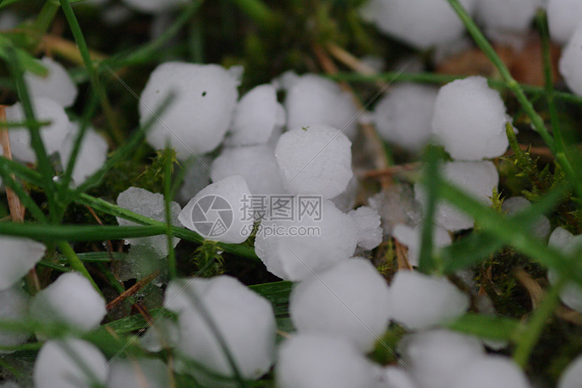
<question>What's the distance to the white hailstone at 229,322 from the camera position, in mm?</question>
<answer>67 millimeters</answer>
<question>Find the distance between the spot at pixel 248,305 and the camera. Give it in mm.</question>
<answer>69 millimeters</answer>
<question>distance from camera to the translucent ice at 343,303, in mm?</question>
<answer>67 millimeters</answer>
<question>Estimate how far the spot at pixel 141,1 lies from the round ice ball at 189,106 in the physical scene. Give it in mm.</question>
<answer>28 millimeters</answer>
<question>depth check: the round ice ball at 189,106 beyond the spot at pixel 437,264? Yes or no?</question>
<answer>yes</answer>
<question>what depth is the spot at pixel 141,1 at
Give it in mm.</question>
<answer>107 millimeters</answer>
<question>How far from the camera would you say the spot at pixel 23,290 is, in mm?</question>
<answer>77 millimeters</answer>
